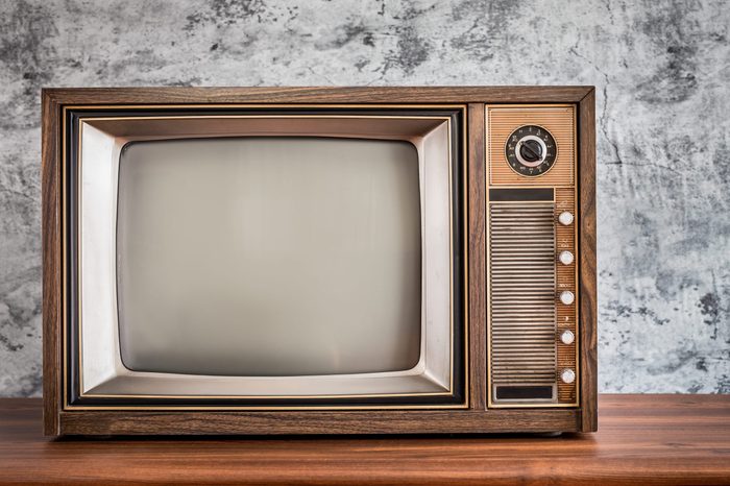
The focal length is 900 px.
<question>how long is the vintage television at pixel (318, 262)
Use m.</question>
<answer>I'd guess 0.618 m.</answer>
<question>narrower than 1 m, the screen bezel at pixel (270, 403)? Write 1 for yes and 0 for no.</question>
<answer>1</answer>
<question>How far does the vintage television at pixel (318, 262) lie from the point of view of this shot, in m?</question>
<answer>1.030 m from the camera.</answer>
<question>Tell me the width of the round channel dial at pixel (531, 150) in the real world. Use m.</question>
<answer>My estimate is 0.057 m.</answer>
